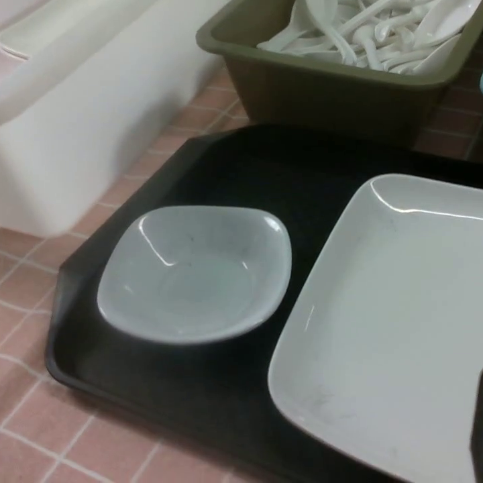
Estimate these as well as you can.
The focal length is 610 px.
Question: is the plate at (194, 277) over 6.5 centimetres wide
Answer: Yes.

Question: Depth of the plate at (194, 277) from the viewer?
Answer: Roughly 44.4 centimetres.

